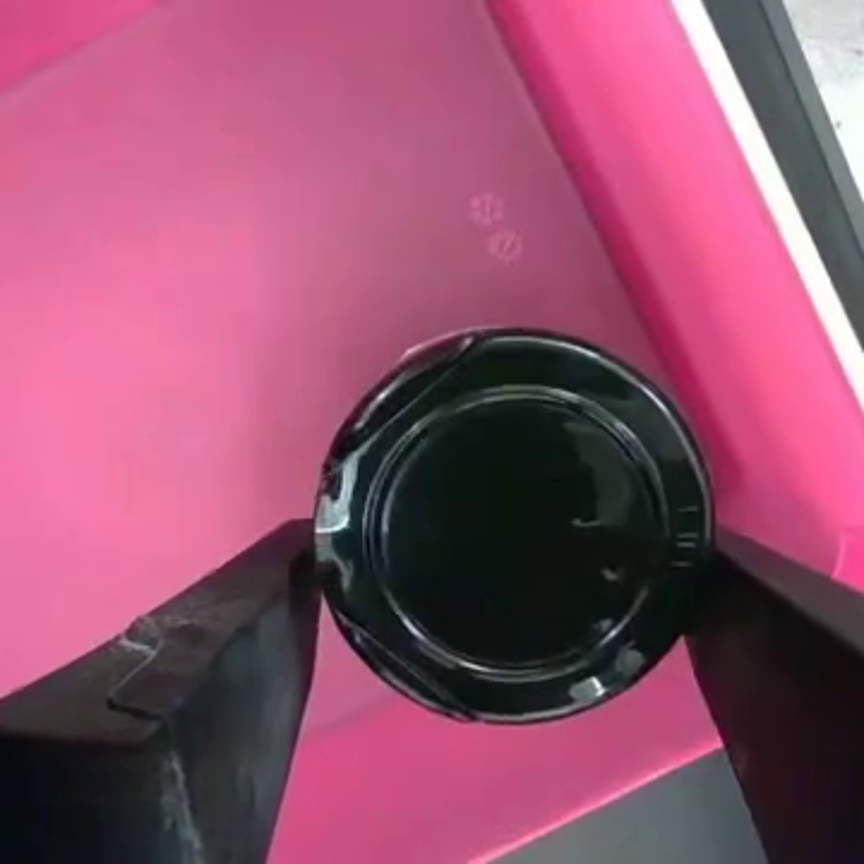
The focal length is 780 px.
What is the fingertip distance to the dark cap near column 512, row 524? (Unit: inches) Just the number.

0.9

